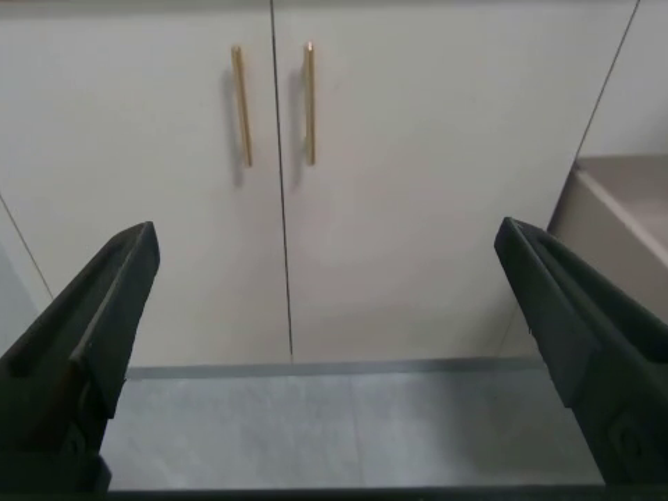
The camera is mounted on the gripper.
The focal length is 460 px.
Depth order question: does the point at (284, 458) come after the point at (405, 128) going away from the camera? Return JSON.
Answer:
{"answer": true}
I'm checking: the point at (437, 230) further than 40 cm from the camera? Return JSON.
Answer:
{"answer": true}
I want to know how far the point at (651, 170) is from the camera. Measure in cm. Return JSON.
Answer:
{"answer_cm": 72.6}
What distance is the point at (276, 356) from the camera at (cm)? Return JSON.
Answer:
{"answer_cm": 84.0}
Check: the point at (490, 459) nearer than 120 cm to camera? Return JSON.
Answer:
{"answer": true}
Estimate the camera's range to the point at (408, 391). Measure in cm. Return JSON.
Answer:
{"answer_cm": 95.0}
